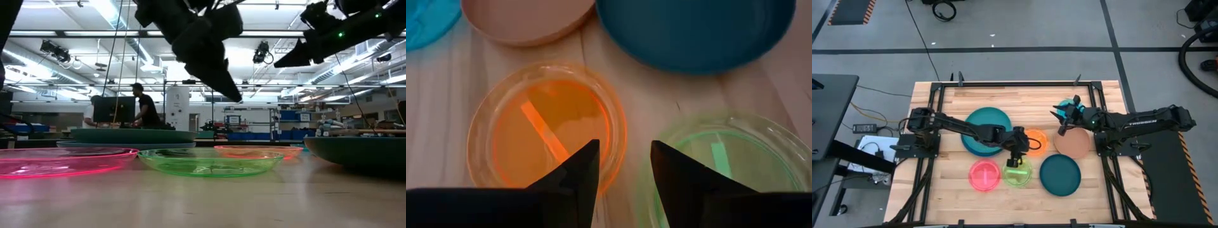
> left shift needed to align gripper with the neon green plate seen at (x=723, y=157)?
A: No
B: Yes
A: No
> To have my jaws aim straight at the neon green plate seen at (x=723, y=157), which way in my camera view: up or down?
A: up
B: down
B: down
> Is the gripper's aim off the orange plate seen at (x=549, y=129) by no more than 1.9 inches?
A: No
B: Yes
A: No
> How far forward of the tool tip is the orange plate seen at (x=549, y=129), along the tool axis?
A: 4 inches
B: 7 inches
A: 4 inches
